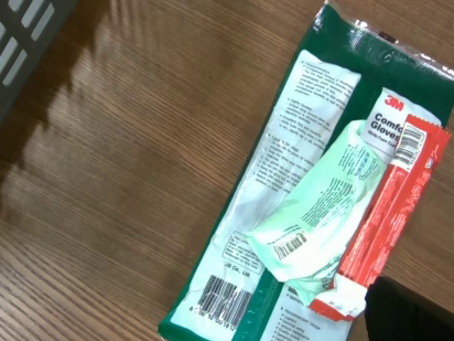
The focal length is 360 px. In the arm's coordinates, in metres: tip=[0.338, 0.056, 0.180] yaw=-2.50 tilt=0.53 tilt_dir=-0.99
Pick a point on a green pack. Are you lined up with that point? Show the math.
Green pack: pixel (240, 321)
Where the gripper would land: (170, 233)
Gap right in the picture ~ 0.054 m
Gap up in the picture ~ -0.065 m
Picture right, in the arm's axes = (cos(yaw), sin(yaw)) = (cos(-2.50), sin(-2.50)) = (-0.801, -0.598)
Picture up, in the arm's axes = (-sin(yaw), cos(yaw)) = (0.598, -0.801)
Move = gap right * picture right + gap up * picture up = 0.054 * (-0.801, -0.598) + (-0.065) * (0.598, -0.801) = (-0.082, 0.020) m
Goal = tip + move = (0.338, 0.056) + (-0.082, 0.020) = (0.256, 0.076) m
Distance to move = sqrt((-0.082)**2 + 0.020**2) = 0.084 m
Lined up (within 0.02 m)? 0.084 >= 0.02, so no
